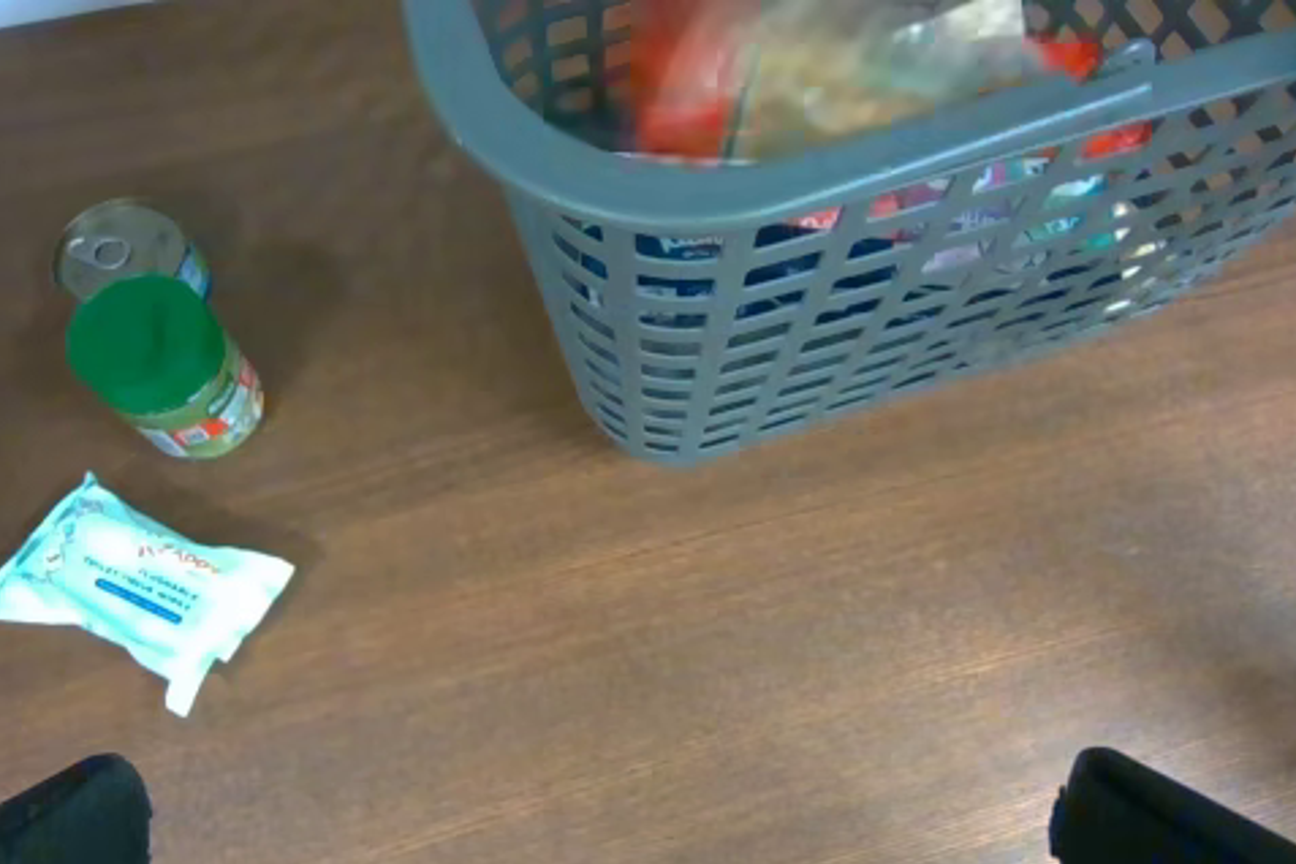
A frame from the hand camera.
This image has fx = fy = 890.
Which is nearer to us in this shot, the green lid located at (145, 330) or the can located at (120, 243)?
The green lid.
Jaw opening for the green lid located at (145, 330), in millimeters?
64mm.
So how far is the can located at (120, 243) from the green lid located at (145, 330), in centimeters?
11.5cm.
